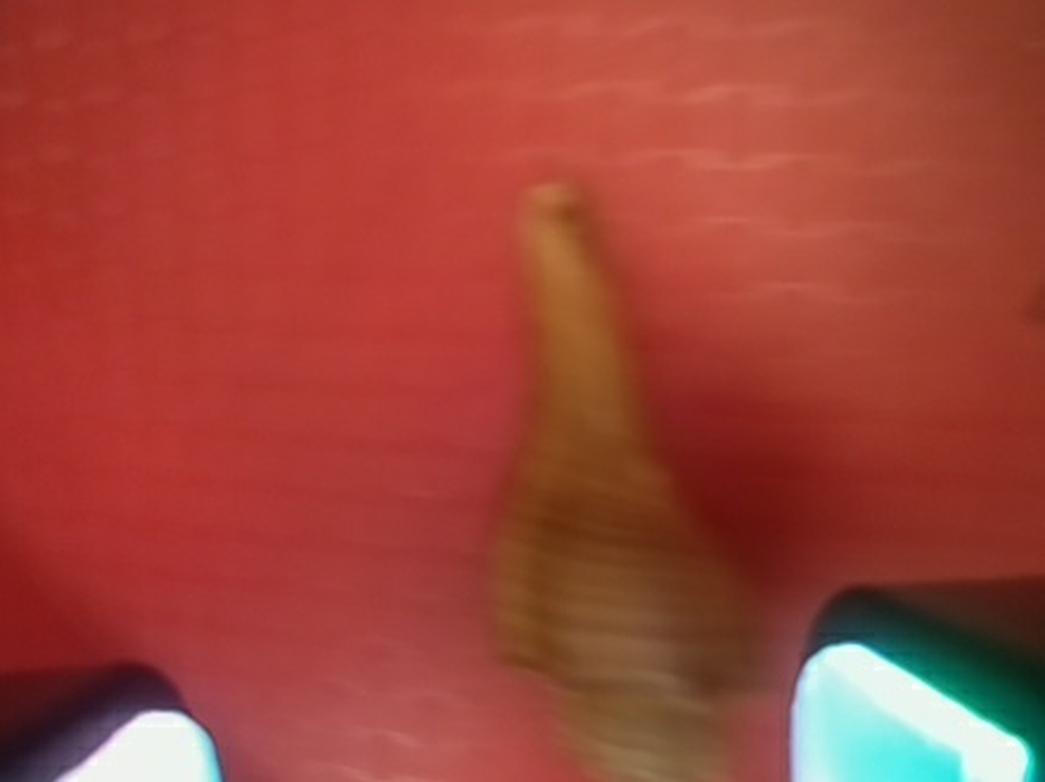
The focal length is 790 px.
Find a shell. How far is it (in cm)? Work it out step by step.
Pixel: (598, 567)
Edge pixels: (491, 573), (680, 490)
Span in pixels = √((680 − 491)² + (573 − 490)²) = 206 px
Real span ≈ 2.5 cm
Depth = focal length × real span ÷ span in pixels = 790 × 2.5 ÷ 206 = 9.6 cm
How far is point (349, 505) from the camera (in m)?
0.118
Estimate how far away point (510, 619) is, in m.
0.094
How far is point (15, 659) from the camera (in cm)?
12.3
